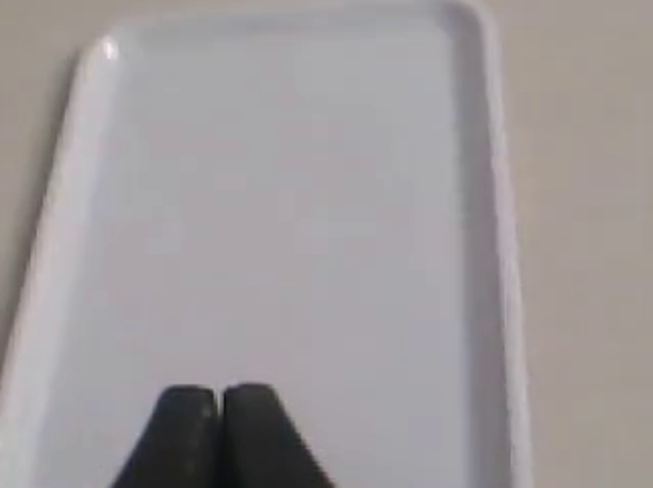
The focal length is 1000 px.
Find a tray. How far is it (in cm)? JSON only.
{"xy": [279, 206], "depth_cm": 42.9}
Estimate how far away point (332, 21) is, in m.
0.490
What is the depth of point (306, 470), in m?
0.095
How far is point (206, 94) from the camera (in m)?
0.484
